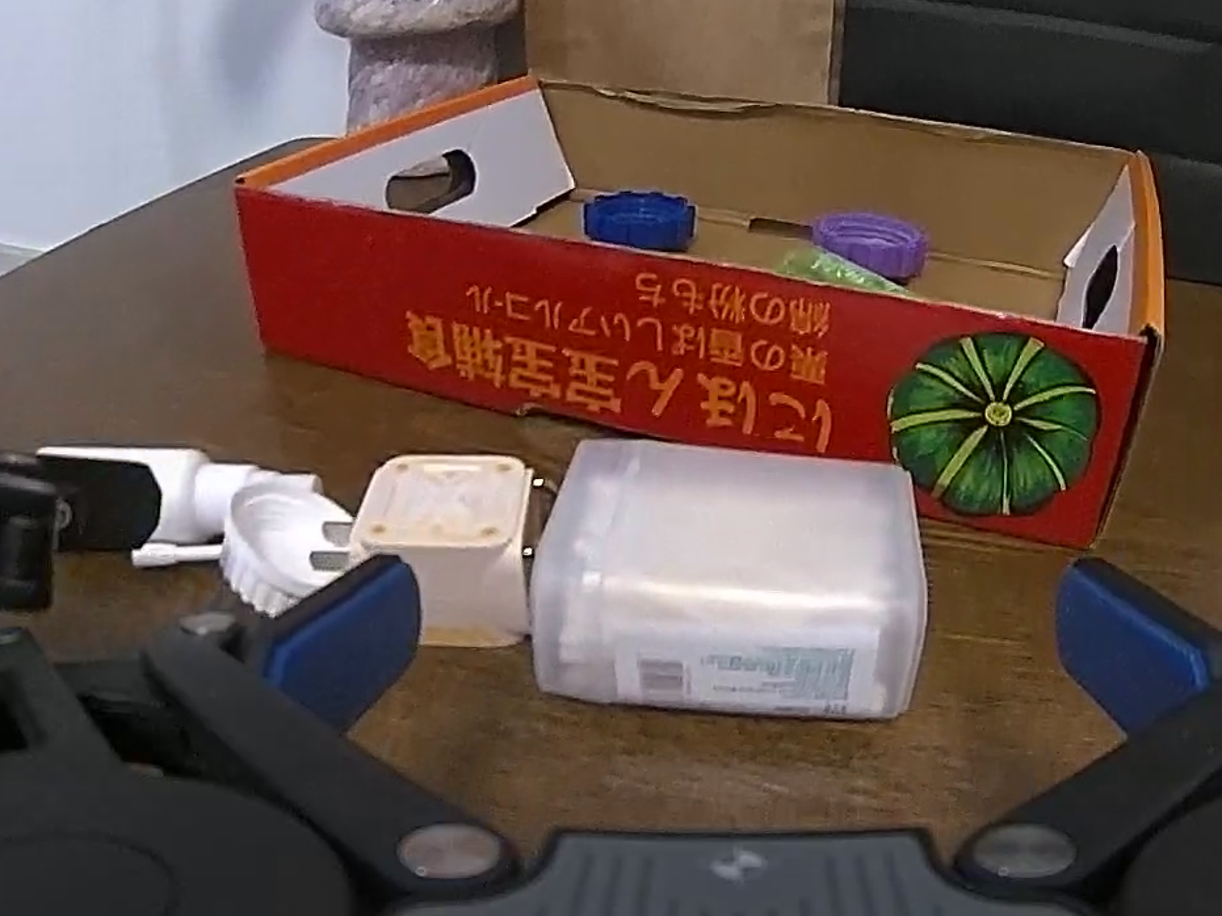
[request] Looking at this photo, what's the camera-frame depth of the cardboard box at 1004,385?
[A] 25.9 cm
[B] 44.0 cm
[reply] [A]
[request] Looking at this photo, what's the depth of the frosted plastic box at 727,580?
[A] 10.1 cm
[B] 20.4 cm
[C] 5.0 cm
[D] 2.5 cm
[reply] [B]
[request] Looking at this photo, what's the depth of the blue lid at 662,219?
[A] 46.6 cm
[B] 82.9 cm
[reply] [A]
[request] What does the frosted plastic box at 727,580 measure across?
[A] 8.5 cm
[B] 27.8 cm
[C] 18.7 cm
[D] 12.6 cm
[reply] [A]
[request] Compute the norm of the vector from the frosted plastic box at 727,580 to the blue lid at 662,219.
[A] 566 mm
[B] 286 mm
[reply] [B]
